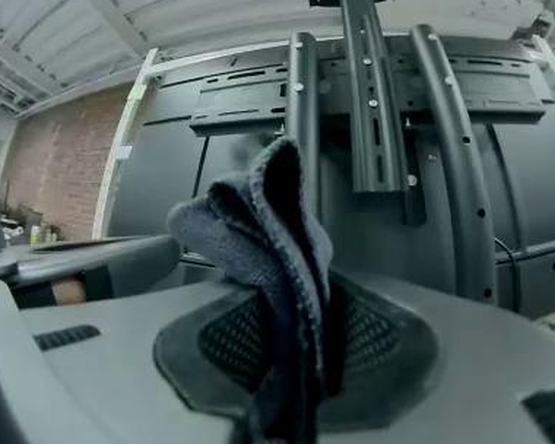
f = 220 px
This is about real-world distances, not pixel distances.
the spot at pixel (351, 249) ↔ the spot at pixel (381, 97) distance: 23.6 cm
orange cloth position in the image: Not in frame
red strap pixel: No red strap in this image
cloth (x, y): (266, 216)
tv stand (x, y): (364, 85)
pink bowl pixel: No pink bowl in this image
